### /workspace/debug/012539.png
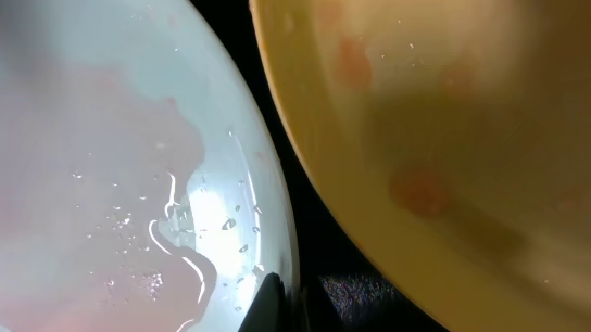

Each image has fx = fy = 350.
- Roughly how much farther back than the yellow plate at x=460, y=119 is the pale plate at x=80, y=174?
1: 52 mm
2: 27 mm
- 2
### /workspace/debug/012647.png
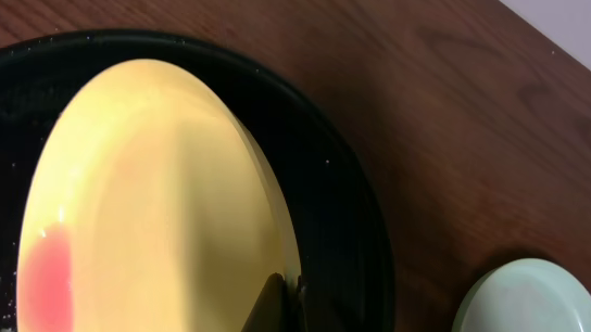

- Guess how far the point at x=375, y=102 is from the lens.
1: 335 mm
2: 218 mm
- 1
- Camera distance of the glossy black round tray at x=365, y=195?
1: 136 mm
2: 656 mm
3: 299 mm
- 3
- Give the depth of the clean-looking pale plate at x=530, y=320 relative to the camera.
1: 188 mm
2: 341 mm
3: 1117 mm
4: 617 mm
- 2
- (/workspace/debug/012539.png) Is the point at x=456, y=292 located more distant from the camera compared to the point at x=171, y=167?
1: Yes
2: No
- 2
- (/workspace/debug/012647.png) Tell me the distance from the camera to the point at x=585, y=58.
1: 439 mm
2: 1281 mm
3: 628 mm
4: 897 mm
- 1
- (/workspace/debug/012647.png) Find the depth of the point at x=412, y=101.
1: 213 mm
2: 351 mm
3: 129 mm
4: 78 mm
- 2
